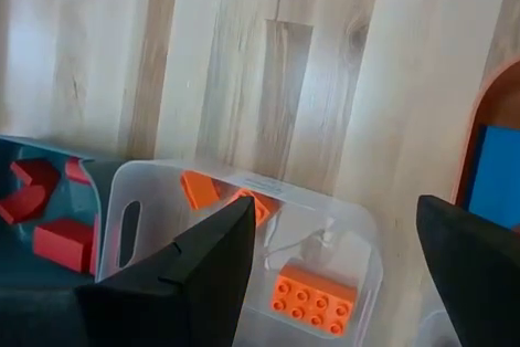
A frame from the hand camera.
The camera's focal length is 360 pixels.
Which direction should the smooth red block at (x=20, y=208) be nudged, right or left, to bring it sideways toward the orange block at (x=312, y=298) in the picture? Right
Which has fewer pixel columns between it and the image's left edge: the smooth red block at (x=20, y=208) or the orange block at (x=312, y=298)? The smooth red block
